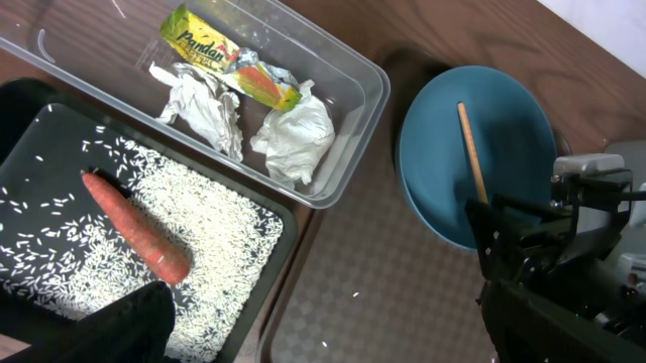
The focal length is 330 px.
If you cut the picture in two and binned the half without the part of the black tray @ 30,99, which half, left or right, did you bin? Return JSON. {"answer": "right"}
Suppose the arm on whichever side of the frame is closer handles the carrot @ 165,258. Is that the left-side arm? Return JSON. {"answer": "yes"}
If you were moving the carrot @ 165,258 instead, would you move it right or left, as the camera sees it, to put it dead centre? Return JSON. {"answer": "right"}
